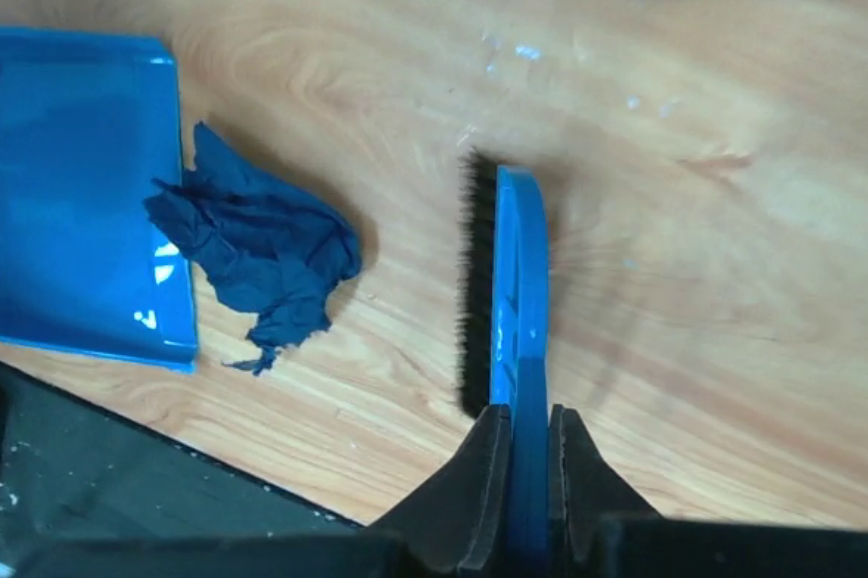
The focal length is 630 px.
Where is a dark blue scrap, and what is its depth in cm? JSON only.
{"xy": [270, 244], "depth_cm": 23.3}
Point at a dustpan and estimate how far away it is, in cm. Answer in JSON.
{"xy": [44, 121], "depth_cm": 24.5}
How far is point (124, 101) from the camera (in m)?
0.237
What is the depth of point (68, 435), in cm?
29.8
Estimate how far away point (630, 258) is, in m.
0.227
